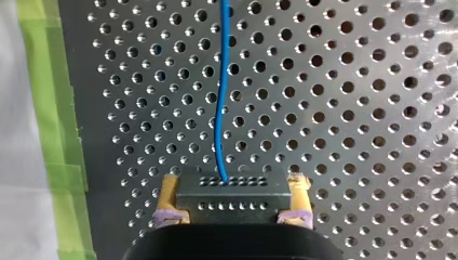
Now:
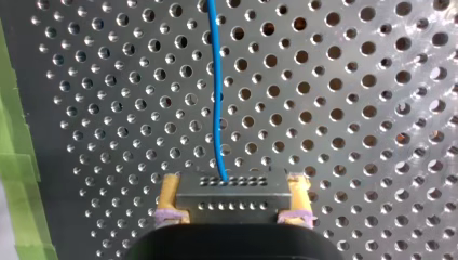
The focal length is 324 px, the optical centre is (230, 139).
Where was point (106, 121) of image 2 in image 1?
[156, 138]
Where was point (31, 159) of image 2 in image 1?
[81, 169]
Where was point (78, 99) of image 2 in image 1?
[131, 116]
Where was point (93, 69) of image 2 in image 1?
[148, 90]
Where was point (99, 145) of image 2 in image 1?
[148, 160]
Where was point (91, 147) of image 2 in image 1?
[139, 161]
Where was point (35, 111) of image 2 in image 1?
[89, 125]
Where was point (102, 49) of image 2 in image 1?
[158, 72]
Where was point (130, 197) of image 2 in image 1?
hidden
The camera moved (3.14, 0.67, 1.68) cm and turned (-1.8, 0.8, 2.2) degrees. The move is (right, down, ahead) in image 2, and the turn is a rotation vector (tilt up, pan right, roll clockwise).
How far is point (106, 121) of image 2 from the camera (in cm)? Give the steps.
In image 1: (156, 138)
Lens distortion: small
Corrected for the turn = (156, 138) rotated by (1.8, -0.8, -2.2) degrees = (151, 131)
Shift in x = 151 - 106 = 45 px
Pixels from centre = 151 - 230 = -79 px
Depth = (focal length × move right - pixels from centre × move ahead) / shift = (324 × 3.14 - (-79) × 1.68) / 45 = (1017.36 - (-132.72)) / 45 = 1150.08 / 45 = 25.6 cm
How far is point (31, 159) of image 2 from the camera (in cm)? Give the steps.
In image 1: (81, 169)
Lens distortion: small
Corrected for the turn = (81, 169) rotated by (1.8, -0.8, -2.2) degrees = (77, 165)
Shift in x = 77 - 31 = 46 px
Pixels from centre = 77 - 230 = -153 px
Depth = (focal length × move right - pixels from centre × move ahead) / shift = (324 × 3.14 - (-153) × 1.68) / 46 = (1017.36 - (-257.04)) / 46 = 1274.4 / 46 = 27.7 cm
